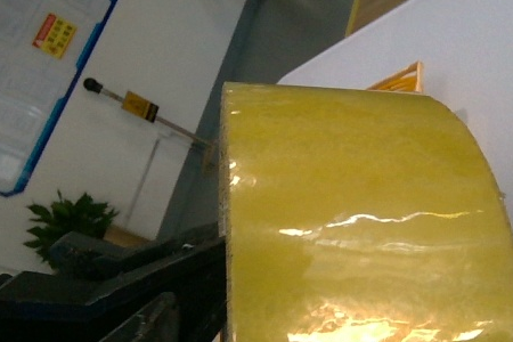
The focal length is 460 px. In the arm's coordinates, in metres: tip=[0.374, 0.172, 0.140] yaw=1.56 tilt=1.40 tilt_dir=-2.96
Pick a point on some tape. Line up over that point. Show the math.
Tape: pixel (358, 281)
Spot straight below the gripper: (359, 307)
Gap right in the image ≈ 0.013 m
Gap up in the image ≈ -0.007 m, after correcting for the viewing angle (in raw pixels, the point is above the landing spot)
Image right, in the arm's axes = (cos(yaw), sin(yaw)) = (cos(1.56), sin(1.56)) = (0.011, 1.000)
Image up, in the arm's axes = (-sin(yaw), cos(yaw)) = (-1.000, 0.011)
Move = gap right × image right + gap up × image up = 0.013 × (0.011, 1.000) + (-0.007) × (-1.000, 0.011) = (0.007, 0.013) m
New position = tip + move = (0.374, 0.172) + (0.007, 0.013) = (0.381, 0.185) m
Length of the move = √(0.007² + 0.013²) = 0.015 m
Lined up before moving (within 0.02 m)? 0.015 < 0.02, so yes
